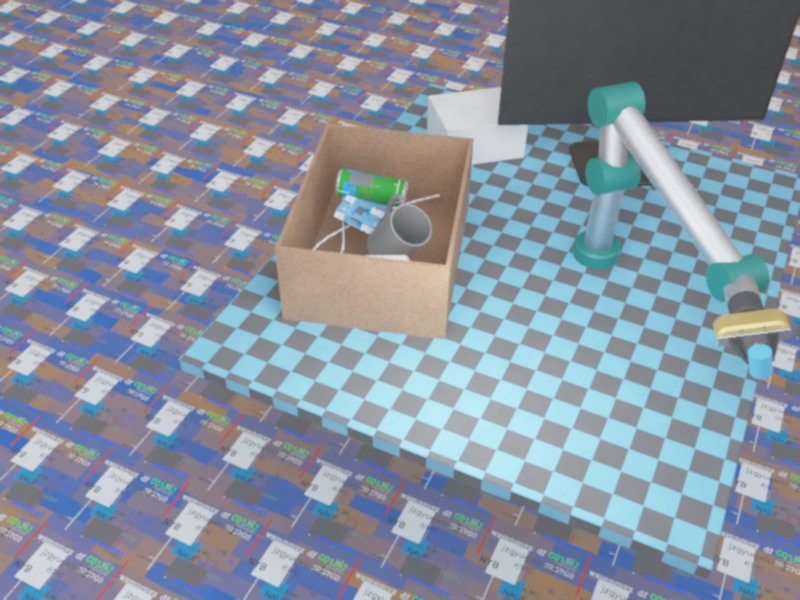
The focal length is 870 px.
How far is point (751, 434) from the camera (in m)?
2.335
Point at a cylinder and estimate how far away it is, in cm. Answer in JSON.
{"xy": [760, 361], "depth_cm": 129.8}
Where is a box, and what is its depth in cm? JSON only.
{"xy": [476, 124], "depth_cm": 191.3}
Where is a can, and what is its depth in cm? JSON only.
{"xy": [369, 187], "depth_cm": 165.7}
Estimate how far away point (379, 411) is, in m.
1.450
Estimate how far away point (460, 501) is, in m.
2.172
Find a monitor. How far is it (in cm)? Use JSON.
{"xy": [647, 49], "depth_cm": 178.1}
